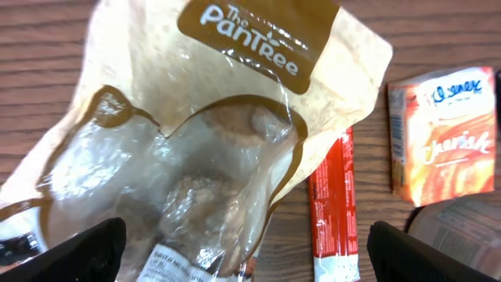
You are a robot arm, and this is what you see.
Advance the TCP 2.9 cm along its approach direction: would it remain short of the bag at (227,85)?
Yes.
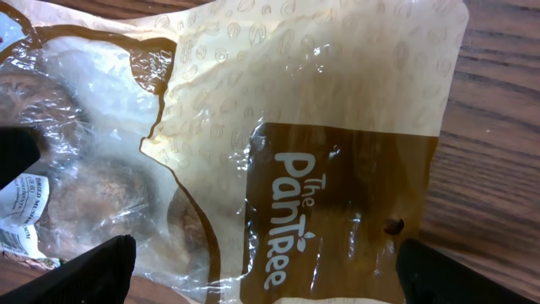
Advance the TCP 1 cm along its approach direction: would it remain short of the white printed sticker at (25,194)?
Yes.
